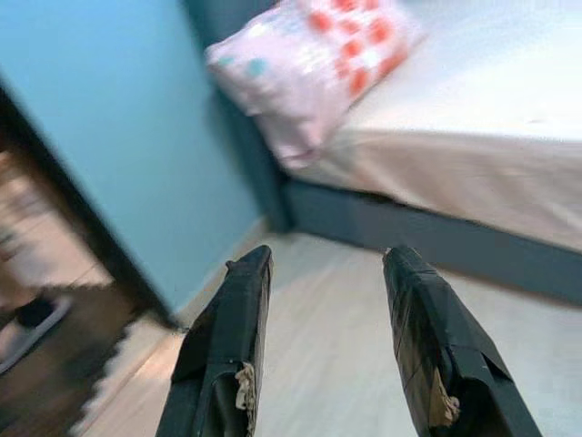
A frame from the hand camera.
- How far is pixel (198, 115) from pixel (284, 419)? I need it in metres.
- 0.731 metres
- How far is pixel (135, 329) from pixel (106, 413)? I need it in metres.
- 0.225 metres
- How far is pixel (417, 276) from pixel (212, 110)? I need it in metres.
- 0.946 metres
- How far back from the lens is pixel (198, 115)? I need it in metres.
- 0.925 metres
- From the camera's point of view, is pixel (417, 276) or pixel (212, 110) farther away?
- Pixel (212, 110)
